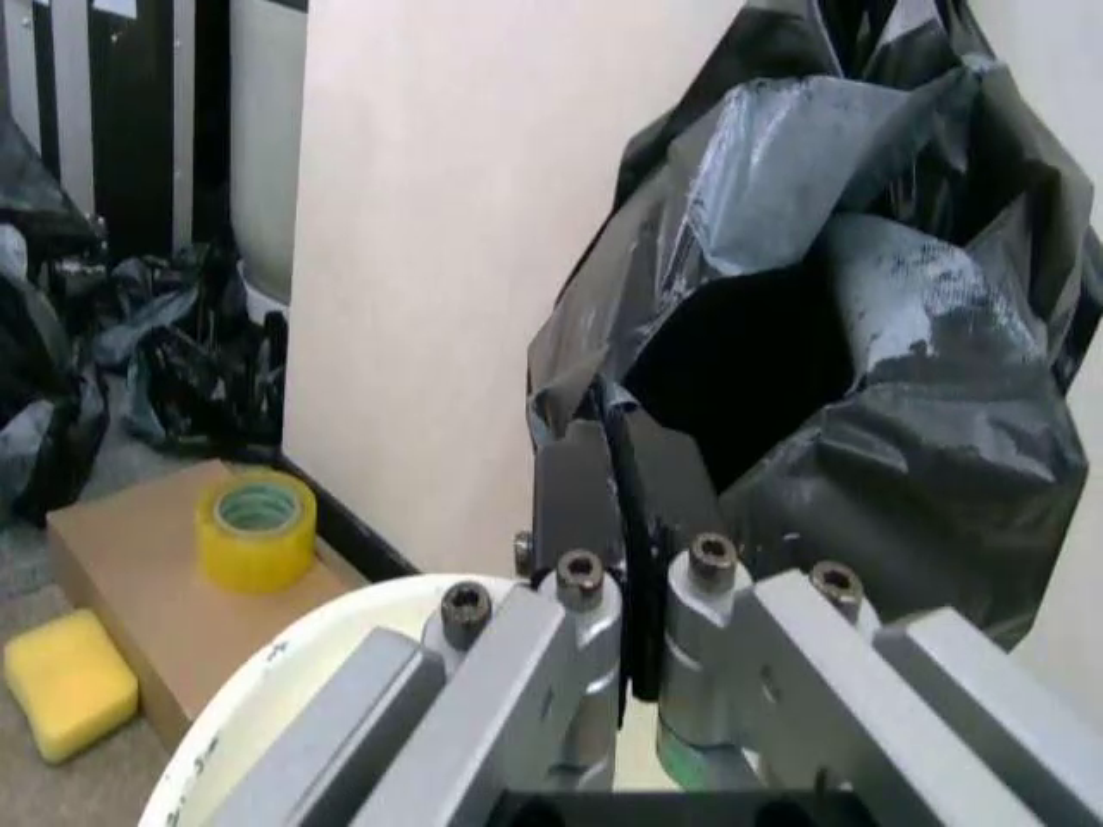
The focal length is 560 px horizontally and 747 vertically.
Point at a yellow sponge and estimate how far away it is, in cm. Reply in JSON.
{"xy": [68, 679], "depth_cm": 48.7}
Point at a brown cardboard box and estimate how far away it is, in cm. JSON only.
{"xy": [147, 562], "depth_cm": 57.4}
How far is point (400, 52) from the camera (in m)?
0.598
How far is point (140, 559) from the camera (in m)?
0.574
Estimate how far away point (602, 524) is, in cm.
10.1
